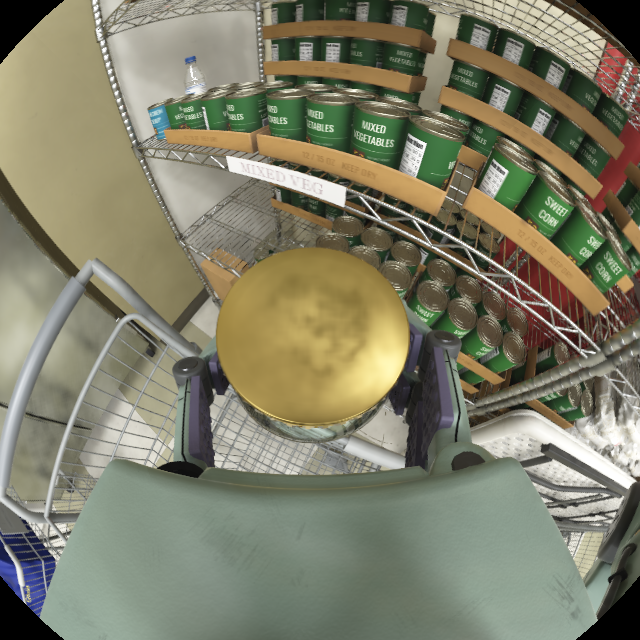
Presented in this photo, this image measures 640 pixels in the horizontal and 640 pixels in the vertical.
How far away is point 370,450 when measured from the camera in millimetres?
254

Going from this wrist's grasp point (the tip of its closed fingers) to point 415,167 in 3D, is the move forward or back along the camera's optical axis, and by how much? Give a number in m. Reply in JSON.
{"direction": "forward", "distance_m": 0.124}

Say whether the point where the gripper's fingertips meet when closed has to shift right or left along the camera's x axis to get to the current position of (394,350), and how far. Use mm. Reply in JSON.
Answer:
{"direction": "right", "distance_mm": 28}

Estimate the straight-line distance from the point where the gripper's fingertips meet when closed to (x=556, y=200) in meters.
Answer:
0.370

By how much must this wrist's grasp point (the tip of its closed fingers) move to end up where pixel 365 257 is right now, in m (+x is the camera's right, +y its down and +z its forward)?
(0.101, -0.147, 0.381)

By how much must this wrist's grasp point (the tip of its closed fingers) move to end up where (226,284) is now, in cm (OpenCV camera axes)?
(-40.5, -16.8, 89.0)

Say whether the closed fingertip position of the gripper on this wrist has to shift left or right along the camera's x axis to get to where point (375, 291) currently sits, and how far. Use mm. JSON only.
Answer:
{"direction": "right", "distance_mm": 24}

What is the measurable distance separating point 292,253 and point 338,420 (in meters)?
0.064

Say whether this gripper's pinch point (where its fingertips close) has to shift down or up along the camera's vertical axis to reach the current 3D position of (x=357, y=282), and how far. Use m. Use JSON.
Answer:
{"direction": "up", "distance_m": 0.027}

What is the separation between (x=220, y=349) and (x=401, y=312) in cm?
6.3

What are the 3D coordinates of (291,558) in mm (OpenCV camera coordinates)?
(-4, 31, 21)

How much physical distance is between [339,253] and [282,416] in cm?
6.4

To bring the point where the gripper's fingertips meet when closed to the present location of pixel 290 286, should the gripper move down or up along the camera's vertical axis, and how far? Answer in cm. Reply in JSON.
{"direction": "up", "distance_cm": 2.5}

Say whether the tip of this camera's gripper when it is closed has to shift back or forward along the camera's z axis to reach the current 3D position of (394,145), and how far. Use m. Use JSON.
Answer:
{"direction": "forward", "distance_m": 0.127}

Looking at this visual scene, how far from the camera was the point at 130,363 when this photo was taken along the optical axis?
101.7 centimetres

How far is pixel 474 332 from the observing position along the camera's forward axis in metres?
0.447

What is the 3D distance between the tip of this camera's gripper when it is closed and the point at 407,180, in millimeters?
266

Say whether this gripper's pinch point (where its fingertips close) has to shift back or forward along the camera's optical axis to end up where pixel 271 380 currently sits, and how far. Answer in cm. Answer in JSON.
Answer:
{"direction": "back", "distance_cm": 5.7}

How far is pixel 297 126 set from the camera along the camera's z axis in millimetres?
296

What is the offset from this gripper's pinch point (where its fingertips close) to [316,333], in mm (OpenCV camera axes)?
(3, -9, -50)
